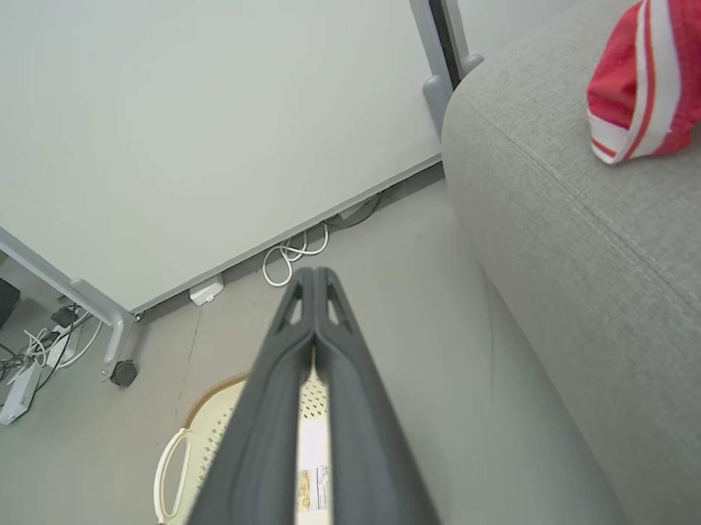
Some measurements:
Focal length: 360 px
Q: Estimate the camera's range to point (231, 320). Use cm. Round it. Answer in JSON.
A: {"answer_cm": 85}
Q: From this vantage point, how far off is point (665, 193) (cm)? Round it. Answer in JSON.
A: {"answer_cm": 20}
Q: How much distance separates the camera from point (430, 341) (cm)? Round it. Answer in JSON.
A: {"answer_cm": 60}
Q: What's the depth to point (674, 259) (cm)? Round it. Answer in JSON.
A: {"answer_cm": 19}
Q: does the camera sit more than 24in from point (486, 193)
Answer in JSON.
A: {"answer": false}
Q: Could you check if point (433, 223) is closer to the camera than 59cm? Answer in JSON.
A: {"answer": false}
